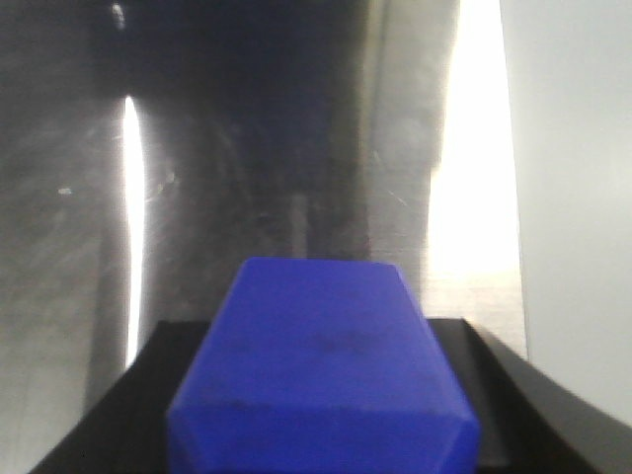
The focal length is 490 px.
Work out how far the tabletop at 246,147 is from pixel 177,453. No need to be exact.
Answer: Roughly 19 cm.
Work out how far pixel 551,441 is from pixel 192,135. No need to be exact.
Answer: Roughly 21 cm.
Work out how far pixel 150,19 is from pixel 74,97. No need to be exact.
Answer: Roughly 5 cm.
Work out how far pixel 482,160 is from pixel 283,130. No need to be exact.
Answer: Roughly 10 cm.
What depth would a depth sensor at the camera report for the tabletop at 246,147? No need to be exact.
Answer: Roughly 24 cm.
Please tell me the depth of pixel 150,19 as seen from the camera. No need to be exact.
Answer: Roughly 25 cm.
